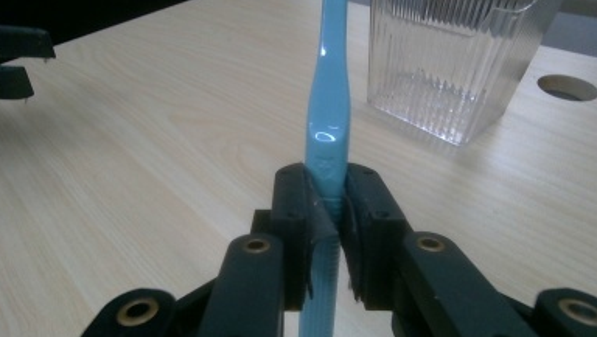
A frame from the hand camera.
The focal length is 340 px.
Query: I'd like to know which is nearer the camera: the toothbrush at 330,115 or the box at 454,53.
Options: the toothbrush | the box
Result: the toothbrush
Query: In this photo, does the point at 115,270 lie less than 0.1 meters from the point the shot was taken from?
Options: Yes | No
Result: No
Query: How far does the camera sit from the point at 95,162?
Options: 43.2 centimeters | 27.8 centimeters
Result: 27.8 centimeters
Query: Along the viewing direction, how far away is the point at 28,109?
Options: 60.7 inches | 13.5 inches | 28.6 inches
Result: 13.5 inches
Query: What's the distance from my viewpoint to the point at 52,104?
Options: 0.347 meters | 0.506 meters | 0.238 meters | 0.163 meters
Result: 0.347 meters
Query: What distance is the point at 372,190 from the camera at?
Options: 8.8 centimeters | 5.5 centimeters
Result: 8.8 centimeters
